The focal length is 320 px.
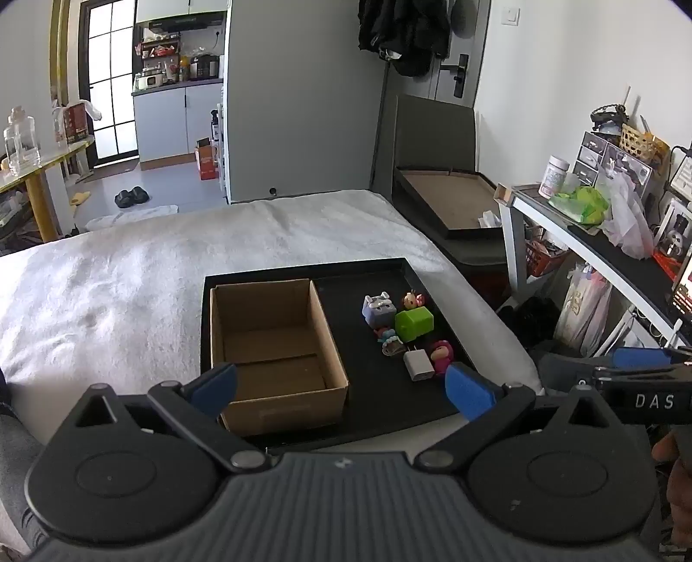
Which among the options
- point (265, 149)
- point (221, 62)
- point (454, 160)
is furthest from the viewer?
point (221, 62)

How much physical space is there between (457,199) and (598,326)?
0.569m

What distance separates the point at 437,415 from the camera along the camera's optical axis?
380 mm

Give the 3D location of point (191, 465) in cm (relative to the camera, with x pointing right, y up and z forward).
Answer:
(-3.1, -3.7, 5.3)

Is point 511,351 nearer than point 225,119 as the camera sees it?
Yes

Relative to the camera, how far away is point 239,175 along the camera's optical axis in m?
1.582

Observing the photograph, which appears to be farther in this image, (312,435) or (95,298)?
(95,298)

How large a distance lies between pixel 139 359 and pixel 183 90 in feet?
8.045

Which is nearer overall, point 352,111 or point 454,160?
point 454,160

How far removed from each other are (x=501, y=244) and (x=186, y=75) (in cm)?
272.5

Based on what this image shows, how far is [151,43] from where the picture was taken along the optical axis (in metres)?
1.796

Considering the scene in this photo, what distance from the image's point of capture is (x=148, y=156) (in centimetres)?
217.7

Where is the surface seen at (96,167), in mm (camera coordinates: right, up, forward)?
(-2358, 1148, 2273)

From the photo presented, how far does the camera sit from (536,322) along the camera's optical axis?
782 millimetres

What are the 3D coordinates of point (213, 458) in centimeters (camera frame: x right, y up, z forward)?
(-2.8, -3.7, 5.9)

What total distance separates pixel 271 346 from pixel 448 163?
0.923m

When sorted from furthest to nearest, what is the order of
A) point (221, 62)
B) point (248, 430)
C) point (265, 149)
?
point (221, 62), point (265, 149), point (248, 430)

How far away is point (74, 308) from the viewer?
0.468m

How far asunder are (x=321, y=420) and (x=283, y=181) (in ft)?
5.131

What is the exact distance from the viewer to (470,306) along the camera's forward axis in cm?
56.8

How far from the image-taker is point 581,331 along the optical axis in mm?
636

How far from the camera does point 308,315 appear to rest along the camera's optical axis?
1.593 feet

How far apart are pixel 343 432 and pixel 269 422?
9.5cm
